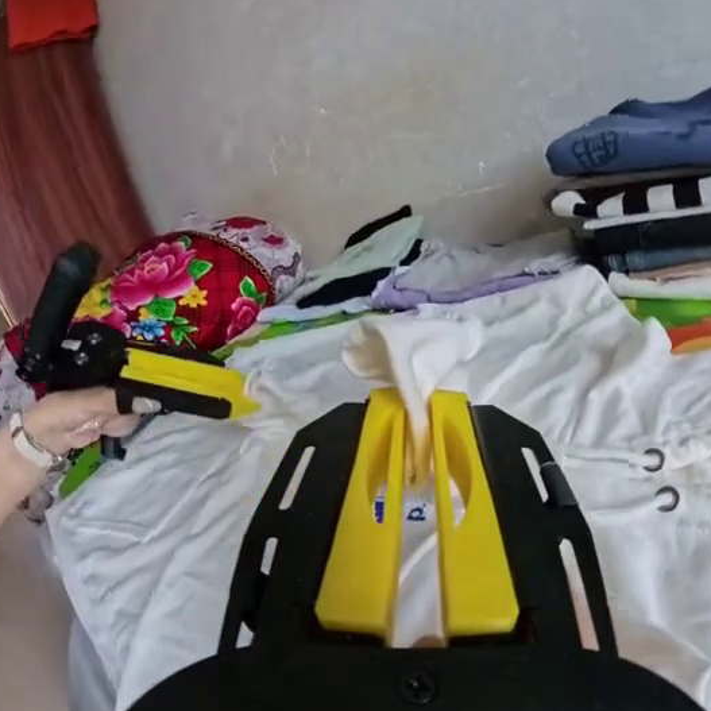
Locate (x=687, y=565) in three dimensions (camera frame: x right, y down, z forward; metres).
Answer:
(0.186, 0.118, 0.138)

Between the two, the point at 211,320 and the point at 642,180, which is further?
the point at 211,320

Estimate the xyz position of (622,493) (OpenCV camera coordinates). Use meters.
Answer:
(0.175, 0.089, 0.197)

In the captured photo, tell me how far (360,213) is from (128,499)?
922 mm

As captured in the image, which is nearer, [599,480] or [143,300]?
[599,480]

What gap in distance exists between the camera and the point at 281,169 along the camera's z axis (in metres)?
1.136

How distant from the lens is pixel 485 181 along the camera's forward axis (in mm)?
838

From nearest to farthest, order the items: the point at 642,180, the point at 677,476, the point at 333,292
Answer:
1. the point at 677,476
2. the point at 642,180
3. the point at 333,292

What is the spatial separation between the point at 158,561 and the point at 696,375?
0.561 meters

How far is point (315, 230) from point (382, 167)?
317 mm

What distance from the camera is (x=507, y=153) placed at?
2.532 ft

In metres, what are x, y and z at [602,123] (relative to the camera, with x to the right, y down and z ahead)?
(0.378, -0.390, 0.466)

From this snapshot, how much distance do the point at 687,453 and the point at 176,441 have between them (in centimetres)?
63.5

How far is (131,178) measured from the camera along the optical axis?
59.88 inches

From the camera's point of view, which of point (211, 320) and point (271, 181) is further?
point (271, 181)

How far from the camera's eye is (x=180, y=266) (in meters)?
1.037

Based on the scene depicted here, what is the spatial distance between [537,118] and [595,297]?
529mm

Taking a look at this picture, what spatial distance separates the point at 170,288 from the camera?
98.9 cm

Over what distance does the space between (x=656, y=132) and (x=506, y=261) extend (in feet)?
1.137

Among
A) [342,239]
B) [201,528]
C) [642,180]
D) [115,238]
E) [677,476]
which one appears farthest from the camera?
[115,238]

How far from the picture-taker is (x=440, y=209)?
942mm

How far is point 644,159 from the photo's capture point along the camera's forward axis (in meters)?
0.368

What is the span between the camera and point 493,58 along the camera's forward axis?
670mm
